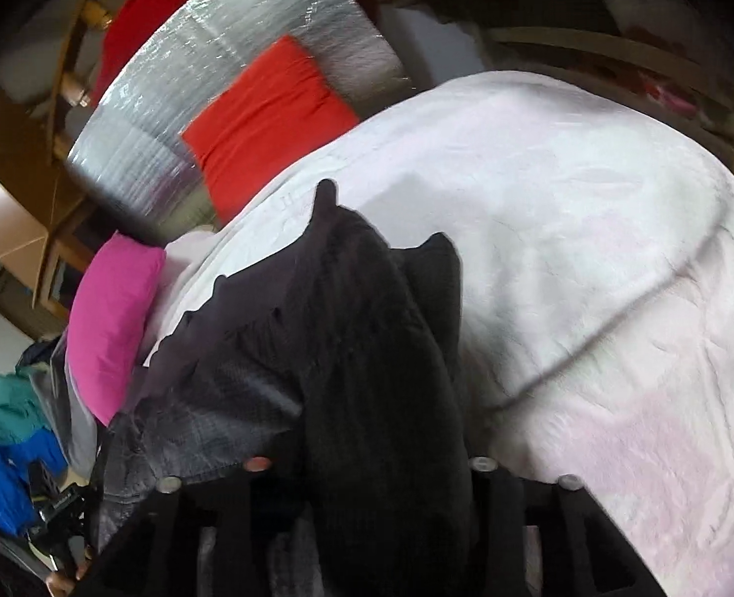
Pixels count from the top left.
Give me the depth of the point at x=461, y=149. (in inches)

11.0in.

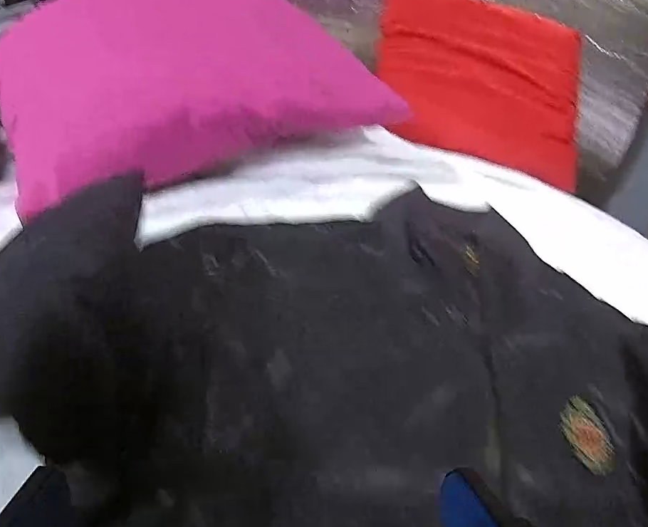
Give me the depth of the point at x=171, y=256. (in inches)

12.4in.

